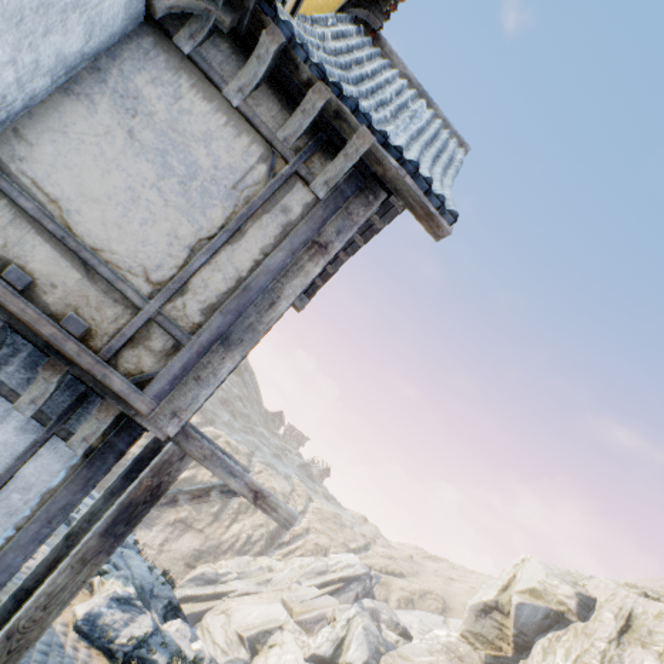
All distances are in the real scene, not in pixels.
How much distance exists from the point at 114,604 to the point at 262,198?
28.5 ft

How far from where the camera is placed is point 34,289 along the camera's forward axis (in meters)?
3.41

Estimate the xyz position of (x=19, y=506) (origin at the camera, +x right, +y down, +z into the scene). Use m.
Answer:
(-2.58, 1.46, 3.68)

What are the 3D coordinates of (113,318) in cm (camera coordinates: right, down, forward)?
(-168, -8, 357)

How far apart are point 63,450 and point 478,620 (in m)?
36.9

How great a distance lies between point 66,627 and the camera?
7664 millimetres

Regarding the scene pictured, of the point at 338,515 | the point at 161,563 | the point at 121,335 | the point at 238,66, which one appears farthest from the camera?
the point at 338,515

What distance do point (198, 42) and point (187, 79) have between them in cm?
30

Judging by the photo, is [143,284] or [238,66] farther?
[238,66]

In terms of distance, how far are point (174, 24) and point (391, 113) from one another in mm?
2540

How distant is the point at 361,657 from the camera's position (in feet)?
93.8

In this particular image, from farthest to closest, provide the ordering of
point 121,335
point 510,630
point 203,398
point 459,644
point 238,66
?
point 459,644 → point 510,630 → point 238,66 → point 203,398 → point 121,335

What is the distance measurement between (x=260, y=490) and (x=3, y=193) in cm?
317

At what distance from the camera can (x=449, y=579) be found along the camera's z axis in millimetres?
66860

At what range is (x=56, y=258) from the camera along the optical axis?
11.4ft

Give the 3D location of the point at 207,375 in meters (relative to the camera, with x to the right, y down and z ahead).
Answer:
(-1.04, 0.38, 3.80)

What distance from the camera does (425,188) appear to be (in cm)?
424

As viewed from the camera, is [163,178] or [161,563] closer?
[163,178]

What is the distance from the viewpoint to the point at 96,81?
3742mm

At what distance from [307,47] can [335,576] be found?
4161 centimetres

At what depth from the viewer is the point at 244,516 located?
160 feet

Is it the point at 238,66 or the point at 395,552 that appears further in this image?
the point at 395,552

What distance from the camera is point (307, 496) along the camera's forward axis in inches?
2624
